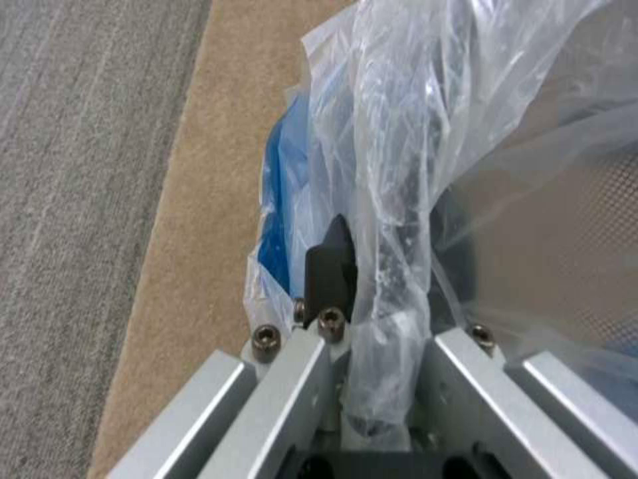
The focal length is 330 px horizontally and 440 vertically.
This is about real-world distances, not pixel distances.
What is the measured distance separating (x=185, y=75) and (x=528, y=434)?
568mm

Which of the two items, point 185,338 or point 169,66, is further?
point 169,66

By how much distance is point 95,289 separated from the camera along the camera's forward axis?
41.2 cm

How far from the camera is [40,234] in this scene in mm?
437

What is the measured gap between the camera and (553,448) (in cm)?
6.0

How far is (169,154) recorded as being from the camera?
1.545 ft

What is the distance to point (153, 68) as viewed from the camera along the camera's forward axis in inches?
20.49

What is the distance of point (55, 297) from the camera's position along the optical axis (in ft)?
1.346

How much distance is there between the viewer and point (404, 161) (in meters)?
0.097

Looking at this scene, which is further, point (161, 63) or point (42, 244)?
point (161, 63)

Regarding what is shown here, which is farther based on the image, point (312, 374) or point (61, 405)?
point (61, 405)

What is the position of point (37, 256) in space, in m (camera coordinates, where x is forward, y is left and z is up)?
(0.427, 0.377, -0.014)

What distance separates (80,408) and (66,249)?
0.532 feet

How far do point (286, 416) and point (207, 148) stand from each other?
448mm

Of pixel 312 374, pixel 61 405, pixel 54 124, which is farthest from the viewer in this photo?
pixel 54 124

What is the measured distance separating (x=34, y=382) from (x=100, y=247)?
0.138 meters

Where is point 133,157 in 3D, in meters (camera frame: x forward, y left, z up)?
(0.470, 0.272, 0.094)

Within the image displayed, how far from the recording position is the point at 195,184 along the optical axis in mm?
449

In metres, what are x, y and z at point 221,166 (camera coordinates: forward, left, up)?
(0.458, 0.138, 0.081)

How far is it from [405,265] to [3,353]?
514 mm

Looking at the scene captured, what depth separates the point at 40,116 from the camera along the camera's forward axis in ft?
1.630

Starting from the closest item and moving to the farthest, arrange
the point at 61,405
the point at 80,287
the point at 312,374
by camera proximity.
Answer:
the point at 312,374 → the point at 61,405 → the point at 80,287

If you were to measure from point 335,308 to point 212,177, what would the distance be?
0.393m
